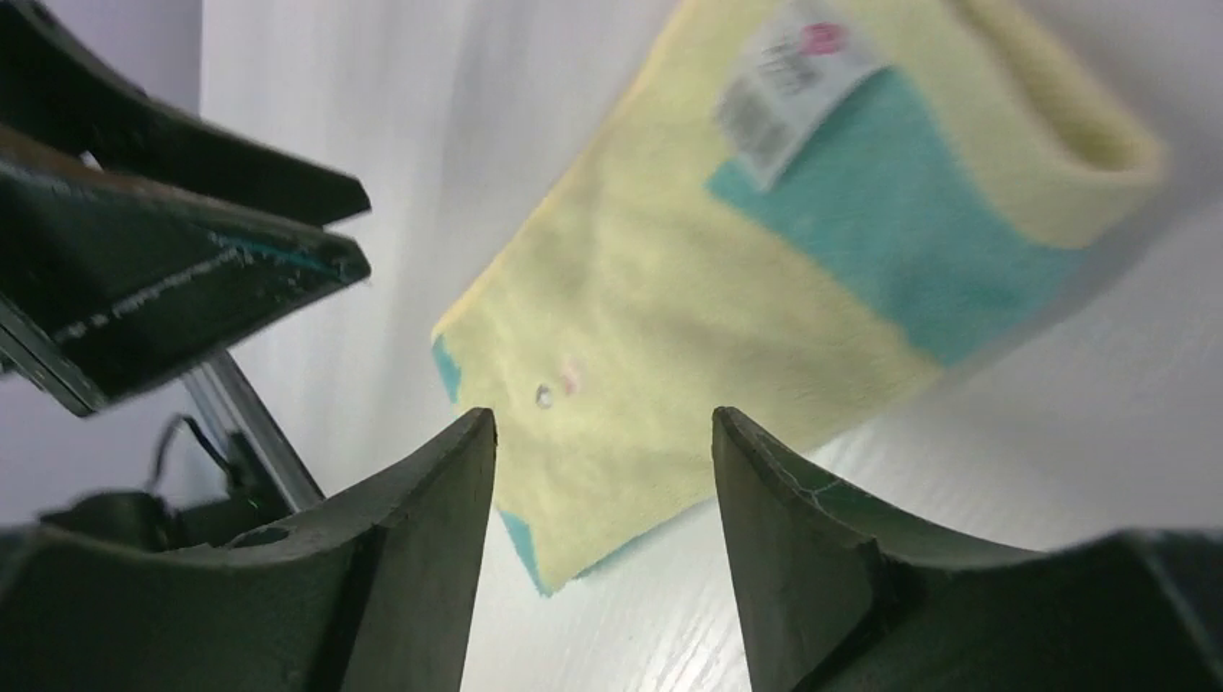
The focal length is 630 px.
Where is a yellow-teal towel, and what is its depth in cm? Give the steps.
Position in the image: (685, 294)
Opposite edges: (450, 392), (1062, 49)
Size in the image = √((1062 - 450)² + (392 - 49)²) = 702 px
Actual size ≈ 24.4 cm
Depth = focal length × actual size / size in the image = 630 × 24.4 / 702 = 21.9 cm
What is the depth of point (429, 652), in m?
0.094
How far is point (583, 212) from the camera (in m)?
0.231
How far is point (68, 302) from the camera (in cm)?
16.2
